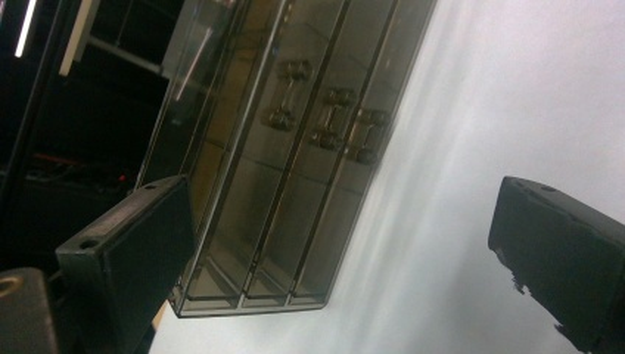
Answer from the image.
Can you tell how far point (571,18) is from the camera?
From the lens, point (571,18) is about 0.149 m away.

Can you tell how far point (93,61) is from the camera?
Point (93,61) sits 1.439 m from the camera.

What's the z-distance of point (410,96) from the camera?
As far as I can tell, point (410,96) is 0.204 m from the camera.

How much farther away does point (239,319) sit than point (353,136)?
Point (239,319) is more remote from the camera than point (353,136) by 0.094 m.

